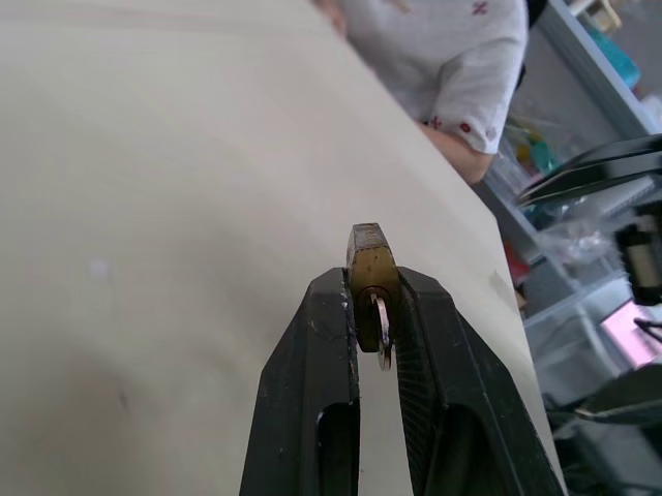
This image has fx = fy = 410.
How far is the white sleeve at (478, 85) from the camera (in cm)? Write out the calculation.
Physical size ≈ 13.0 cm
Edge pixels: (441, 74), (511, 95)
Size in pixels = √((511 - 441)² + (95 - 74)²) = 73 px
Distance from the camera = focal length × physical size / size in pixels = 410 × 13.0 / 73 = 73.0 cm
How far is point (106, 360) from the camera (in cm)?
10.1
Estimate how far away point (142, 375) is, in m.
0.104
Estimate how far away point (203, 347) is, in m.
0.121
